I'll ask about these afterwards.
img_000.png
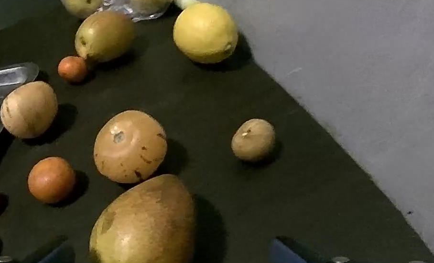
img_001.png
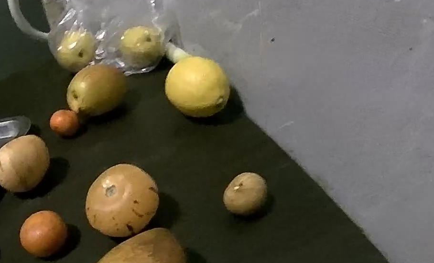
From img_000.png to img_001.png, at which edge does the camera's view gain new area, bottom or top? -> Top.
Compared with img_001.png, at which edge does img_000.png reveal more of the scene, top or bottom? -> Bottom.
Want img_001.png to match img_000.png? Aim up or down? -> Down.
